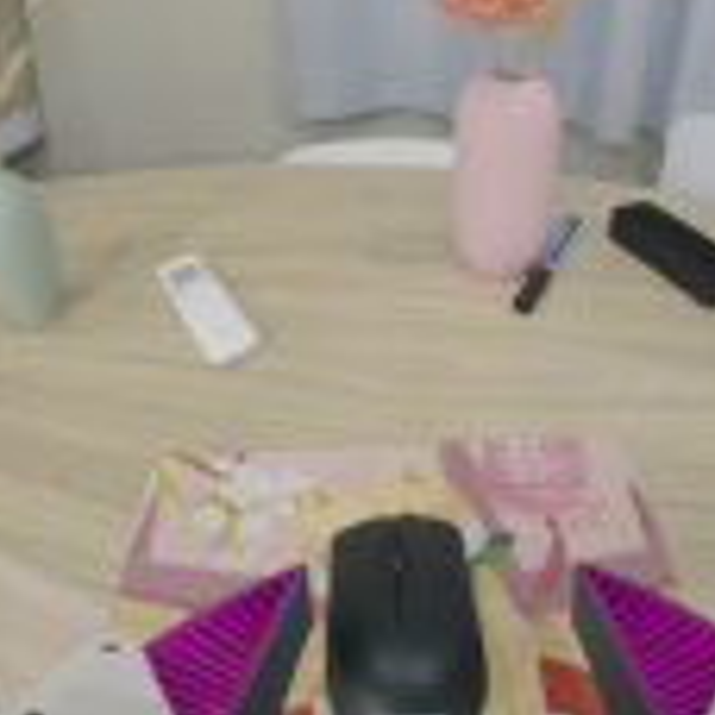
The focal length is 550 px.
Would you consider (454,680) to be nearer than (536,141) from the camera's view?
Yes

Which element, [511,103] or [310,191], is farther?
[310,191]

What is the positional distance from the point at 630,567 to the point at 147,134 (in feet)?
3.826

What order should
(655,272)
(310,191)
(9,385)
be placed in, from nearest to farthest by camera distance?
(9,385) → (655,272) → (310,191)

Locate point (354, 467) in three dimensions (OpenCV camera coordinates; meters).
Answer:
(-0.002, 0.055, 0.275)

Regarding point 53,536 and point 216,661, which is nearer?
point 216,661

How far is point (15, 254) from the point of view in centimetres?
34.8

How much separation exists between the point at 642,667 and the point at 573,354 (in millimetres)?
260

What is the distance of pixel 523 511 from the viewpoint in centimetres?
24.5

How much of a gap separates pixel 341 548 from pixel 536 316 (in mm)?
217

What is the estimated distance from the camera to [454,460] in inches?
10.67

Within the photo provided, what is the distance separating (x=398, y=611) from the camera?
18.1 cm

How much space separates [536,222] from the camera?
0.357 meters

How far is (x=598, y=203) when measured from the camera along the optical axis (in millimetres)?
483

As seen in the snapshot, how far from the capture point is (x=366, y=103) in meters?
0.905

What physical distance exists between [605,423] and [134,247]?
1.408ft

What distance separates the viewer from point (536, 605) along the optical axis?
20.8 cm

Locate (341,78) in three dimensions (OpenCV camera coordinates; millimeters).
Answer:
(-42, -476, 857)

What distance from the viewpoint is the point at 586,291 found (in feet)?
1.232

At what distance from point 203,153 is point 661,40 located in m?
0.892

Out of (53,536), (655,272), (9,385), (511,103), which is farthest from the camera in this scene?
(655,272)

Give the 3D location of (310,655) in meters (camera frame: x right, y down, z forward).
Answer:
(-0.023, 0.122, 0.202)

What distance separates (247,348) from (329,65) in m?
0.688
